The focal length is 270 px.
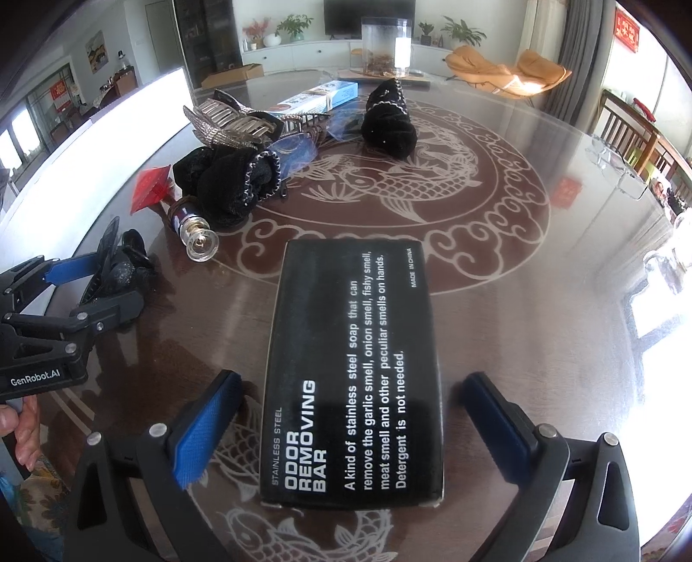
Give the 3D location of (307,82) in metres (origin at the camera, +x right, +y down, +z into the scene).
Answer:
(-0.076, -0.380, 0.354)

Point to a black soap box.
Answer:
(353,376)

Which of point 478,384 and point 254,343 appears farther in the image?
point 254,343

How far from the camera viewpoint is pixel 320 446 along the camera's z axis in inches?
2.83

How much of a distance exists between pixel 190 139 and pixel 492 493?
444mm

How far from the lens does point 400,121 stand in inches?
7.06

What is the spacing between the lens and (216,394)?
0.086 metres

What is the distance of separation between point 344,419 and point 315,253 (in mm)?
67

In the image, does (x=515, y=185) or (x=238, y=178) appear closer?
(x=238, y=178)

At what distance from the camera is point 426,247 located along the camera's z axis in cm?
15.4

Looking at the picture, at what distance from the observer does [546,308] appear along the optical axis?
132 mm

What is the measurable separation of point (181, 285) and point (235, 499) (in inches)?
4.99

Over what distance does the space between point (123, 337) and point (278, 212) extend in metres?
0.138

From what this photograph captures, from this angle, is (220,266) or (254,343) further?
(220,266)

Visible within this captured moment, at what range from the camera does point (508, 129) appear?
0.265m

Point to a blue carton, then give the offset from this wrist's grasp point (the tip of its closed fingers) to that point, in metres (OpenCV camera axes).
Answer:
[320, 97], offset (-0.035, -0.263, 0.110)

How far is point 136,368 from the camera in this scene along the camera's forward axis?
116mm

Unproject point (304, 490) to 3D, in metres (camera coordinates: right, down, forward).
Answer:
(-0.014, 0.058, 0.064)

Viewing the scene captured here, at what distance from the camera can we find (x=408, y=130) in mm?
181
